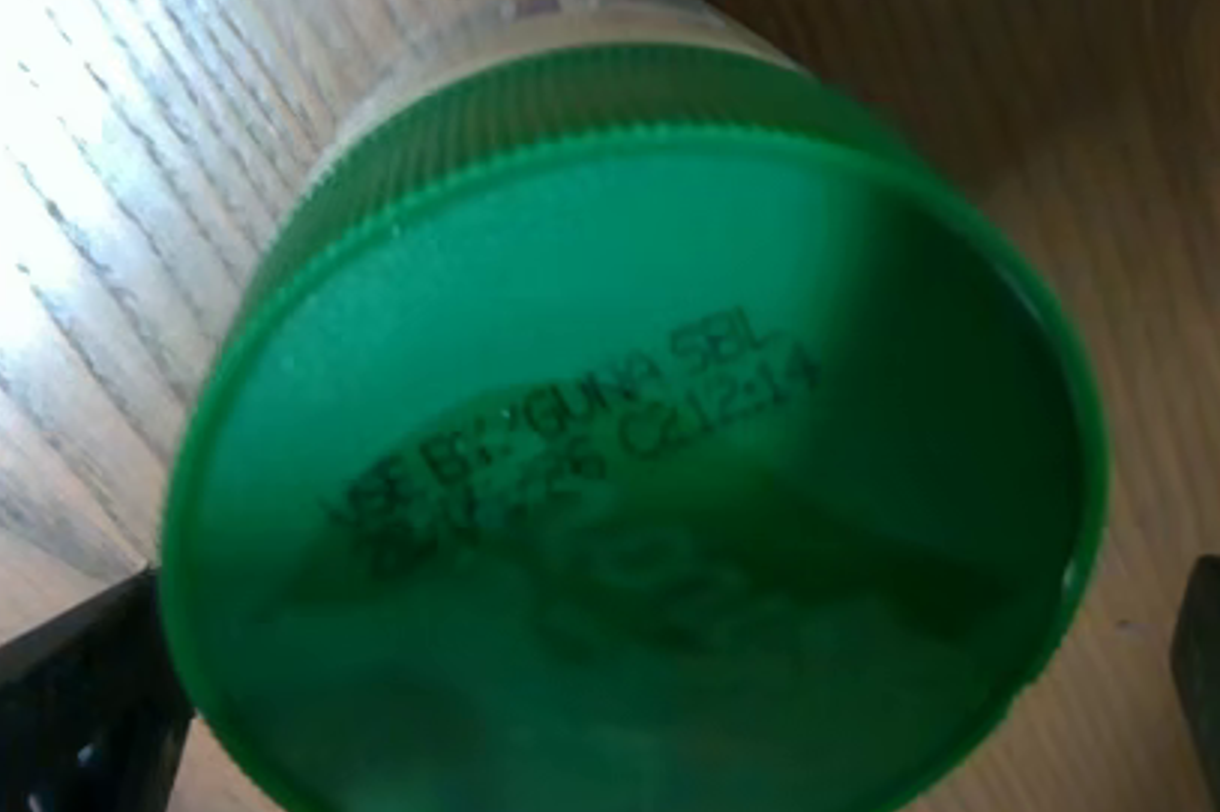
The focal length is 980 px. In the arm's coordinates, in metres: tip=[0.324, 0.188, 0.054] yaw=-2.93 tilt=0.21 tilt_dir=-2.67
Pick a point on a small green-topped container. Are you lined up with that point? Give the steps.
Small green-topped container: pixel (633, 519)
Going straight down, the gripper lands at: (666, 651)
Gap right in the picture ~ -0.004 m
Gap up in the picture ~ 0.022 m
Picture right, in the arm's axes = (cos(yaw), sin(yaw)) = (cos(-2.93), sin(-2.93)) = (-0.978, -0.210)
Picture up, in the arm's axes = (-sin(yaw), cos(yaw)) = (0.210, -0.978)
Move = gap right * picture right + gap up * picture up = -0.004 * (-0.978, -0.210) + 0.022 * (0.210, -0.978) = (0.009, -0.021) m
Target = tip + move = (0.324, 0.188) + (0.009, -0.021) = (0.333, 0.167) m
Distance to move = sqrt(0.009**2 + (-0.021)**2) = 0.023 m
Lined up (within 0.02 m)? 0.023 >= 0.02, so no
